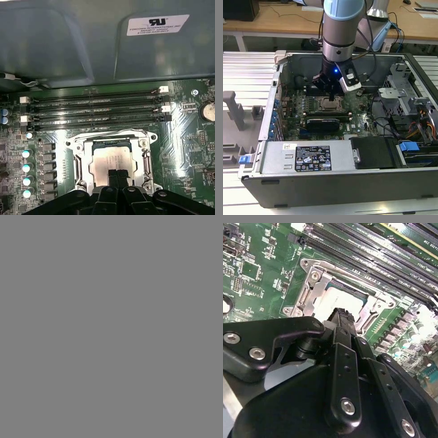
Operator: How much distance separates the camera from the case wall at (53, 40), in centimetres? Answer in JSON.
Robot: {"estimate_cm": 10.8}
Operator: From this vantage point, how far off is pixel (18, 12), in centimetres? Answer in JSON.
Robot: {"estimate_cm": 8.0}
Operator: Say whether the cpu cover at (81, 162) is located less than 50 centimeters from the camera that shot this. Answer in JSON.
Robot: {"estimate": true}
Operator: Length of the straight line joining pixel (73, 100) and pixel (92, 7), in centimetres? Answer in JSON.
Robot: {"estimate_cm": 13.1}
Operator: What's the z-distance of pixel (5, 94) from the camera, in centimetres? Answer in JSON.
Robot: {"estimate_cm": 20.3}
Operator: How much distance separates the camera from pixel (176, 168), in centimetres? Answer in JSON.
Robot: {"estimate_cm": 19.2}
